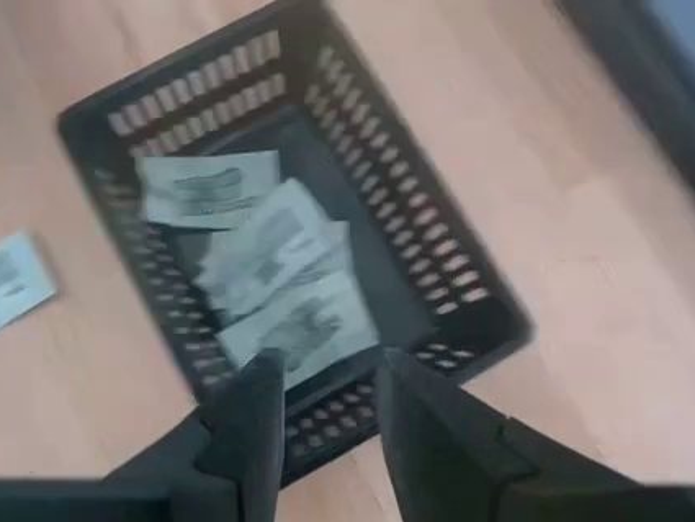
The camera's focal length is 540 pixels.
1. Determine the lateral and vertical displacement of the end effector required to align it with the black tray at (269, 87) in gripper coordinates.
Left 1.4 centimetres, then up 5.8 centimetres
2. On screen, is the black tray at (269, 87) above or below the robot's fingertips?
Above
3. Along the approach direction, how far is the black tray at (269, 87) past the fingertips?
About 15.6 centimetres
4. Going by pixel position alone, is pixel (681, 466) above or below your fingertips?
Below
